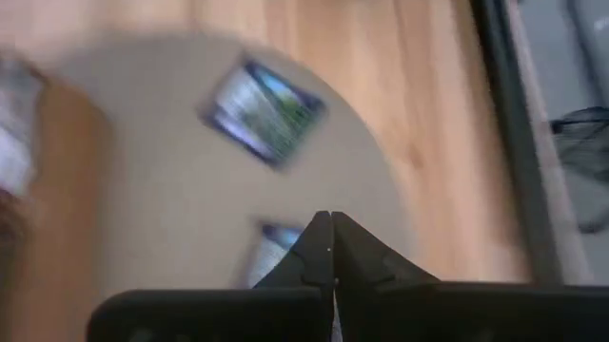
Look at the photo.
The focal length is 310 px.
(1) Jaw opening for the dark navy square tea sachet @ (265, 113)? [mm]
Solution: 77 millimeters
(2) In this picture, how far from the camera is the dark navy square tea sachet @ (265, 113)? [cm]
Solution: 23.1 centimeters
